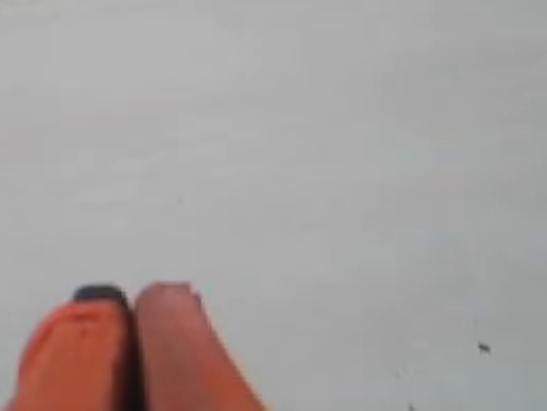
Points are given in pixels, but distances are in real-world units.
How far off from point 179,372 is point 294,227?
0.370 metres

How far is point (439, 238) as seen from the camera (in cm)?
45.9

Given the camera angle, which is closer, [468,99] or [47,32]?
[468,99]

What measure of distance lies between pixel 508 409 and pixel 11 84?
335mm

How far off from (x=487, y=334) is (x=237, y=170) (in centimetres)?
14.7

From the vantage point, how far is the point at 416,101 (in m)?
0.553

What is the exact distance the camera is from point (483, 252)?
451 mm

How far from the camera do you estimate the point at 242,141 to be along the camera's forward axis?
0.525m

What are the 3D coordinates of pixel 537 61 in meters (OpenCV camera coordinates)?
(0.142, -0.079, 0.586)

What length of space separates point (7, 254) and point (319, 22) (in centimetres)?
26.9

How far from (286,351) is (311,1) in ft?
1.042

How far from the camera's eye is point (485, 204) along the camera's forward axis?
18.82 inches

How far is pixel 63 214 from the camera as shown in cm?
47.6

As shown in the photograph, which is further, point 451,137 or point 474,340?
point 451,137

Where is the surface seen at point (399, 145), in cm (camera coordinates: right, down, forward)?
(6.1, -3.0, 51.8)

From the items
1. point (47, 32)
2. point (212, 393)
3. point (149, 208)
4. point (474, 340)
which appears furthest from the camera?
point (47, 32)

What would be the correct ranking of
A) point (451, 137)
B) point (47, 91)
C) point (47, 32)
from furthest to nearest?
point (47, 32), point (47, 91), point (451, 137)

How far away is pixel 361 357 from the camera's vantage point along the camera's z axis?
1.315ft

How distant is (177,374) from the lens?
0.096 metres

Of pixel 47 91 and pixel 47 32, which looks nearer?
pixel 47 91

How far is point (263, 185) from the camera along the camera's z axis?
49.4cm

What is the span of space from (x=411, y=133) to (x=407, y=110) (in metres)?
0.022

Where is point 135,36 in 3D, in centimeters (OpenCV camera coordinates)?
(-8.4, -10.4, 62.8)
